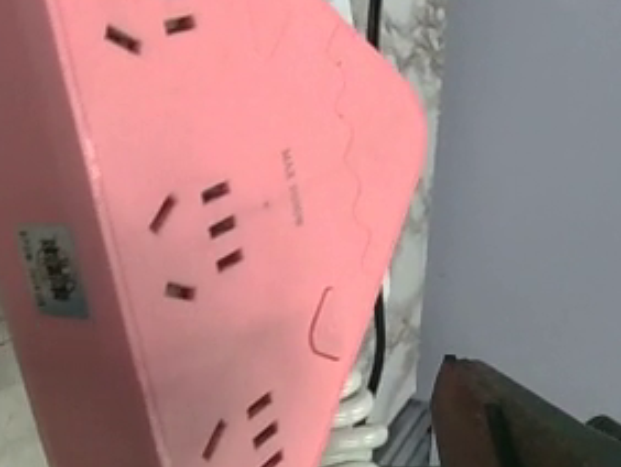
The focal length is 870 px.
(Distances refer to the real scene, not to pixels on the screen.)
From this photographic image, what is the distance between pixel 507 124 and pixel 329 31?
0.560 m

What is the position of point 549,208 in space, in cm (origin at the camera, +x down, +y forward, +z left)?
(-2.0, 72.2, -19.3)

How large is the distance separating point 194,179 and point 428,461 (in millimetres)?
706

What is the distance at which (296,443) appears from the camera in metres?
0.171

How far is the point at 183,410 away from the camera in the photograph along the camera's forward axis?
0.139 meters

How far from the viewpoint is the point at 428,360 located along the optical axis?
783 mm

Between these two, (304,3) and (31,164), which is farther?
(304,3)

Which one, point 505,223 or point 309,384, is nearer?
point 309,384

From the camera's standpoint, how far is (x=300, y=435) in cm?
17.3

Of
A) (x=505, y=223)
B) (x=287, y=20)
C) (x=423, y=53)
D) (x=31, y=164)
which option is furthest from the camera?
(x=505, y=223)

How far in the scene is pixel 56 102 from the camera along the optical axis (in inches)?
4.60

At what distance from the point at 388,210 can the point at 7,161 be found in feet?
0.348

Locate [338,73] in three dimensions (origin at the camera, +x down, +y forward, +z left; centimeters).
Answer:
(-3.4, 18.6, -0.6)

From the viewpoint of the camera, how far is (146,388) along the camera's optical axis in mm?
131

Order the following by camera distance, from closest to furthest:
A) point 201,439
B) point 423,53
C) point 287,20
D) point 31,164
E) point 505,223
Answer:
1. point 31,164
2. point 201,439
3. point 287,20
4. point 423,53
5. point 505,223

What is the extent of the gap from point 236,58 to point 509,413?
2.95 inches

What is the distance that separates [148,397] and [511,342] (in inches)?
26.02

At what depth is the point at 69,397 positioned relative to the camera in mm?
137

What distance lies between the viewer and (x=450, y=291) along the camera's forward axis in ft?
2.514

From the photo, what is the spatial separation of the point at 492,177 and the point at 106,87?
63.6 centimetres

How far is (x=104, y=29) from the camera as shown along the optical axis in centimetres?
12.2

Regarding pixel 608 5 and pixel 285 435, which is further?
pixel 608 5

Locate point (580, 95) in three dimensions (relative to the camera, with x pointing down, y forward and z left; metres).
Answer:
(-0.107, 0.696, -0.209)
